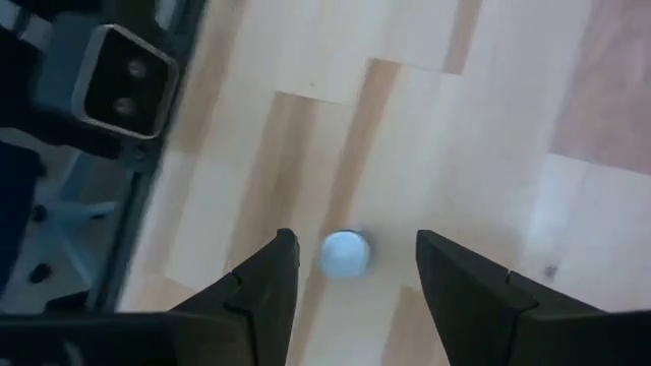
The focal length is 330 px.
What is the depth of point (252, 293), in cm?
6.5
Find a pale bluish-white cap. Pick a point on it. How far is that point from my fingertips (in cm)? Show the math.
Where the fingertips would meet: pixel (359, 243), depth ~ 10.9 cm
Pale bluish-white cap: pixel (344, 248), depth ~ 12.1 cm
Ahead = object depth - fingertip depth = 12.1 - 10.9 = 1.2 cm
Right of the fingertips ~ -0.4 cm
Down from the fingertips ~ 0.4 cm
Straight-line distance = sqrt(ahead**2 + right**2 + down**2) = sqrt(1.2**2 + (-0.4)**2 + 0.4**2) = 1.3 cm
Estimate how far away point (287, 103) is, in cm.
16.9
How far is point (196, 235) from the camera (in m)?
0.174
